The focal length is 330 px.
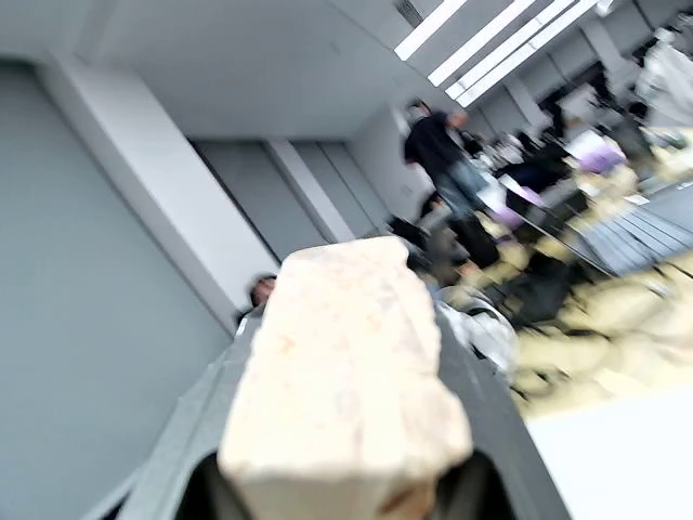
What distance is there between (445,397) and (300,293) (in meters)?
0.042

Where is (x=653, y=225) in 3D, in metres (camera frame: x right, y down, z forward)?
(0.614, -0.106, 0.654)

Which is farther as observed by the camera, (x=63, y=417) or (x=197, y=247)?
(x=197, y=247)

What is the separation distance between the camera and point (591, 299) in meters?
0.576

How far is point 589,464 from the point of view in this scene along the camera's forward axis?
323mm

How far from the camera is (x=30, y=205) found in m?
1.471

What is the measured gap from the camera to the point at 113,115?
171.9 cm

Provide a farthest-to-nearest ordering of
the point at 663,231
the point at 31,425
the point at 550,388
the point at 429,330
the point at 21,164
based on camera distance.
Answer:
the point at 21,164 → the point at 31,425 → the point at 663,231 → the point at 550,388 → the point at 429,330

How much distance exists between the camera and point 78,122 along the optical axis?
170.7 centimetres

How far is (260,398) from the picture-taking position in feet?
0.207

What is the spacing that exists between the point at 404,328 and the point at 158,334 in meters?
1.842

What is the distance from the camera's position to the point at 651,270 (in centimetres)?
54.3

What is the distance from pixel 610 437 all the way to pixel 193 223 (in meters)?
1.885

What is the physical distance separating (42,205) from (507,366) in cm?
198.3

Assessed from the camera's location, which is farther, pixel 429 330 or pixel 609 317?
pixel 609 317

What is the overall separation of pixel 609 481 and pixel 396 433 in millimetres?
371

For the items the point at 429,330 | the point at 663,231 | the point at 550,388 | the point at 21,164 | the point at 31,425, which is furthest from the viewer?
the point at 21,164

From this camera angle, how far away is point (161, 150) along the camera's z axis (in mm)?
1835

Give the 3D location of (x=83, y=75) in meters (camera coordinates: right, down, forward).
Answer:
(-1.369, -1.061, 1.692)

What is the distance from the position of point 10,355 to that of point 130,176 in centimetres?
96.7

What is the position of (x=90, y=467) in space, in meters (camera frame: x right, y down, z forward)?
(-0.985, 0.725, 1.253)

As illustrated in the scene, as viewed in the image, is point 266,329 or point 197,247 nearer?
point 266,329

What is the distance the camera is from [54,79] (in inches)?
65.15
